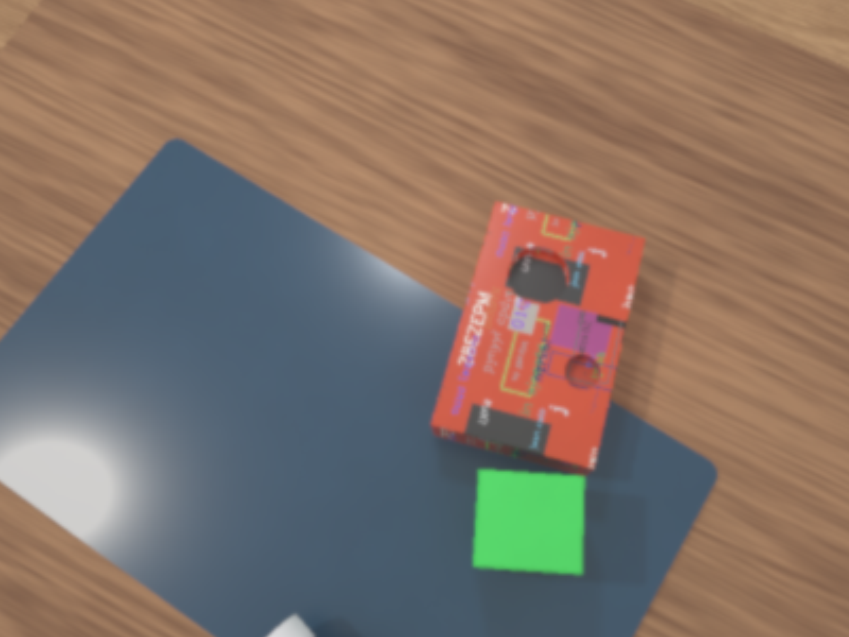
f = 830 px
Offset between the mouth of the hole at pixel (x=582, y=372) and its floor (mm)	8
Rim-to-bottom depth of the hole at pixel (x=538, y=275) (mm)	10
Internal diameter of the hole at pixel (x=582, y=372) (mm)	18
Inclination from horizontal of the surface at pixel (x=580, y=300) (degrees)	0
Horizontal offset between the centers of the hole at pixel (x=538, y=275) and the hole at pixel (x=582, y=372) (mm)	54
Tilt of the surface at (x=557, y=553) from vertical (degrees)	90
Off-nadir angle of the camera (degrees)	17
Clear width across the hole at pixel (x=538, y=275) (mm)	31
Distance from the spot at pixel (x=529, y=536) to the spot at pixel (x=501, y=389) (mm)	73
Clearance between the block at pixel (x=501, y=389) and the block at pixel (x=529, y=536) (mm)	7
